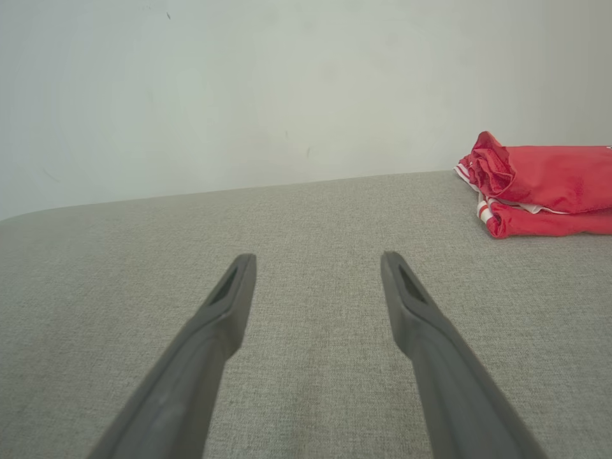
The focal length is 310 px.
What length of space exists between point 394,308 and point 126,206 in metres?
0.489

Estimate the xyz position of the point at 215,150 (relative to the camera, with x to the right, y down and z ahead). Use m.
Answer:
(-0.171, -0.150, 0.620)

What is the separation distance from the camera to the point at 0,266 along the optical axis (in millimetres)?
369

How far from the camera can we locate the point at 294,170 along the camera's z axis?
610 mm

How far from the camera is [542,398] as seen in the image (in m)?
0.139

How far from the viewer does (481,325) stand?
180 millimetres

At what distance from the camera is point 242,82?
1.825ft

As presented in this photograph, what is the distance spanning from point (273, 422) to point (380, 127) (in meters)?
0.501

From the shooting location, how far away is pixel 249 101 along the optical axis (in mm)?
568

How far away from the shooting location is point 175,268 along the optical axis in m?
0.288

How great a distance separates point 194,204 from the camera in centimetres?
43.2

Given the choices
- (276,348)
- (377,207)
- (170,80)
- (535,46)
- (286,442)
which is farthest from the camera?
(170,80)

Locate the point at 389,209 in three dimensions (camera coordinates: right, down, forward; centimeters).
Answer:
(8.7, -2.1, 32.0)

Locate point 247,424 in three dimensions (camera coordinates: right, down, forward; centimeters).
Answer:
(-3.2, 10.4, 16.0)

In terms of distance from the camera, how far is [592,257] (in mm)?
212

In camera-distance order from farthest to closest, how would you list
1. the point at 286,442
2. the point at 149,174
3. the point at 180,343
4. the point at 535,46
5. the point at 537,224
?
1. the point at 149,174
2. the point at 535,46
3. the point at 537,224
4. the point at 286,442
5. the point at 180,343

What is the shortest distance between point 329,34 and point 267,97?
0.460ft

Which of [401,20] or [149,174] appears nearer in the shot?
[401,20]

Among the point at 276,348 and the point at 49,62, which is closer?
the point at 276,348

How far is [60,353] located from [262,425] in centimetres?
17.2

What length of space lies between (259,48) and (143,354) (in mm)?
492

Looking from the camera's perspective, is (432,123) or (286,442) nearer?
(286,442)

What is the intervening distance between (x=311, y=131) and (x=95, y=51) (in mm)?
397
